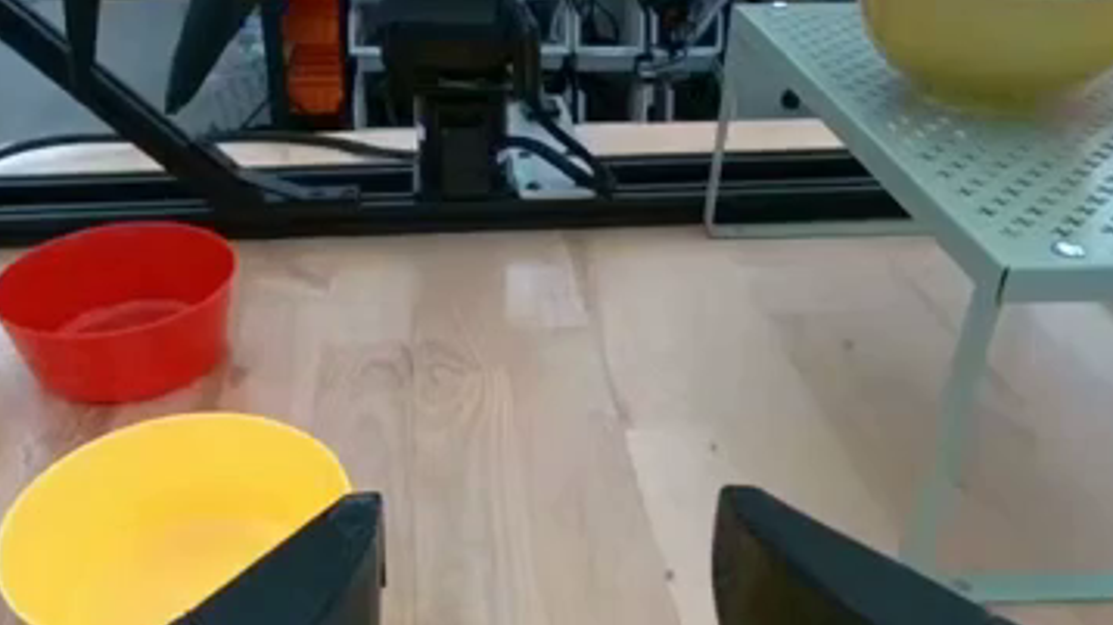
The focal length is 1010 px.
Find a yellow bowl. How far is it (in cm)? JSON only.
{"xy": [150, 517], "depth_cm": 39.3}
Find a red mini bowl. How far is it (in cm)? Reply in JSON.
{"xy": [110, 303], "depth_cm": 53.8}
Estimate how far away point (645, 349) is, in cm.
51.0
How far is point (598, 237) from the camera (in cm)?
62.2
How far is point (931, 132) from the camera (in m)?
0.380
